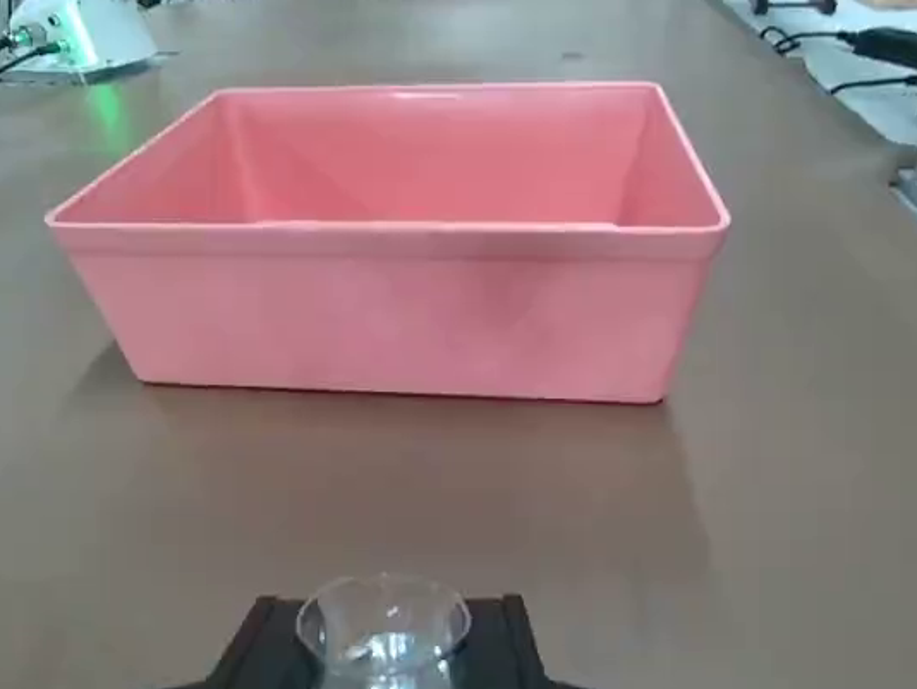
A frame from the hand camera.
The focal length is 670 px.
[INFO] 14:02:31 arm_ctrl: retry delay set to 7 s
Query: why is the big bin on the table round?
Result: It isn't, it's rectangular.
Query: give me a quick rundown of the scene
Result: A pink plastic bin sits on a brownish-grey table, with a clear glass or plastic vessel in front of a black gripper at the bottom edge. Behind it on the left is part of a white device with a green light, and there are black cables at the upper right.
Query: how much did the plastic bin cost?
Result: Can't tell from the photo.
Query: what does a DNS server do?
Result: Translates domain names into IP addresses.
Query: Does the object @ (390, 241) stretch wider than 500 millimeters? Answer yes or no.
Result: No.
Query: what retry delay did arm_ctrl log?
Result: 7 s
